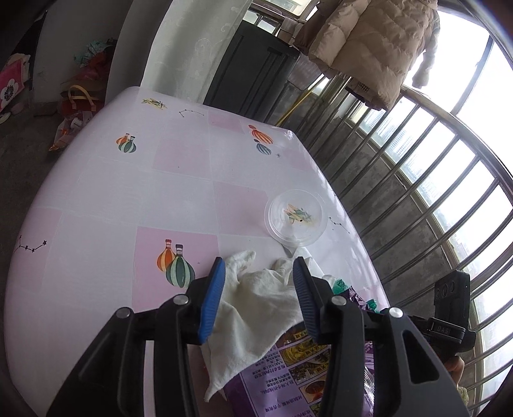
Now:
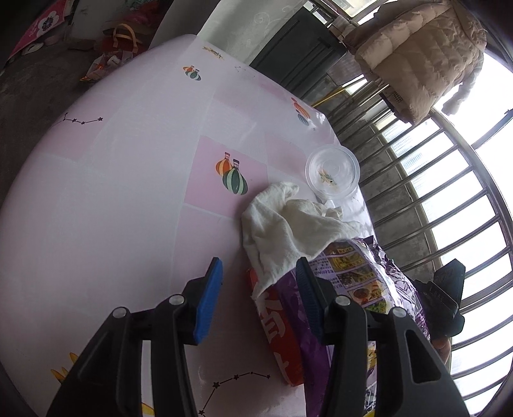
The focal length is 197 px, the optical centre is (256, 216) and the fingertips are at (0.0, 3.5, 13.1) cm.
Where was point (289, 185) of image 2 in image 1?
[241, 257]
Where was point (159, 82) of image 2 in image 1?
[92, 173]
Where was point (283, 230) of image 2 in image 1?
[231, 327]
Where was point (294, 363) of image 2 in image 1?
out of view
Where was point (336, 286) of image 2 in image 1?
[287, 384]
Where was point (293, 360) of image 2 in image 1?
out of view
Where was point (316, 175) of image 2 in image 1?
[283, 217]
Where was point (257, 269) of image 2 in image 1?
[209, 370]
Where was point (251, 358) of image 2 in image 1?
out of view
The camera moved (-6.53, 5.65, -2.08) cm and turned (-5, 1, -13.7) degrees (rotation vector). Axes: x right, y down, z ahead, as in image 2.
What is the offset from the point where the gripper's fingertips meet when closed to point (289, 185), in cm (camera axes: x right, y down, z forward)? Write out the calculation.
In image 1: (241, 257)
Lens distortion: small
Without the rotation = (241, 257) rotated by (5, -1, 13.7) degrees = (231, 235)
Disparity in x = 231 - 289 = -58 px
Pixels from centre = 231 - 256 = -25 px
Depth = (focal length × move right - pixels from centre × move ahead) / disparity = (197 × (-6.53) - (-25) × (-2.08)) / (-58) = (-1286.41 - 52) / (-58) = -1338.41 / (-58) = 23.1 cm
Right of the camera = (x - centre x) × depth / focal length = (289 - 256) × 23.1 / 197 = 3.9 cm
Down from the camera = (y - centre y) × depth / focal length = (185 - 216) × 23.1 / 197 = -3.6 cm
From the fingertips = (right, down, depth) - fingertips = (3.9, -3.6, 23.1) - (0.0, 3.5, 13.1) = (3.9, -7.1, 10.0) cm
Would the fingertips close on that exact spot? no
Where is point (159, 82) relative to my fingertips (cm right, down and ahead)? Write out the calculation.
In image 1: (92, 173)
Lens distortion: too large to triangulate
Depth ≈ 19.5 cm
Right of the camera ≈ -12.9 cm
Down from the camera ≈ -17.9 cm
From the fingertips = (right, down, depth) - fingertips = (-12.9, -17.9, 19.5) - (0.0, 3.5, 13.1) = (-12.9, -21.4, 6.4) cm
Would the fingertips close on that exact spot? no
